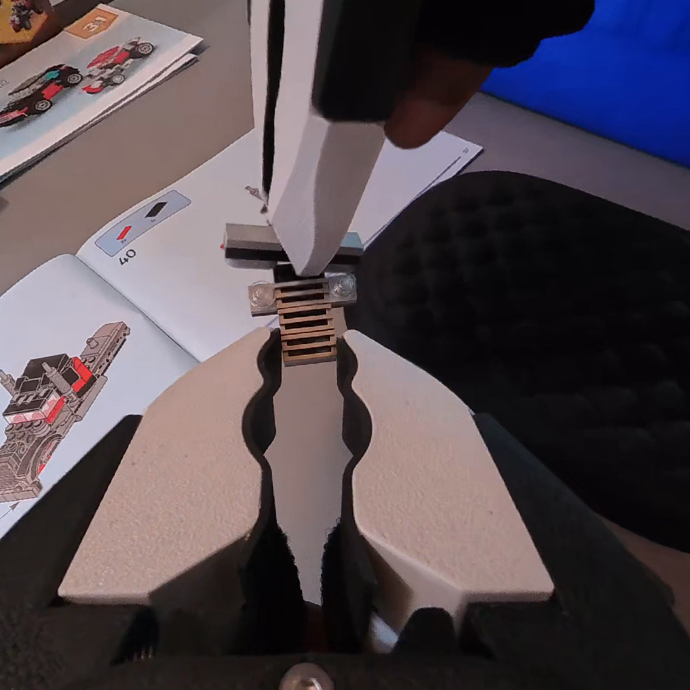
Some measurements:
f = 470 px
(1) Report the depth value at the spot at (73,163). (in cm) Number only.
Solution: 29.5
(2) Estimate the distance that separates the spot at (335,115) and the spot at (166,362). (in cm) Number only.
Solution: 15.2
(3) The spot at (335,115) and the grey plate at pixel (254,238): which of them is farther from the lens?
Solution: grey plate at pixel (254,238)
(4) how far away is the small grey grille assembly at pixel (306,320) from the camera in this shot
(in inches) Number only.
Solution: 5.5
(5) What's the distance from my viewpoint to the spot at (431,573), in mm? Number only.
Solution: 64
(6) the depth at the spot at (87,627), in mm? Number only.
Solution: 55
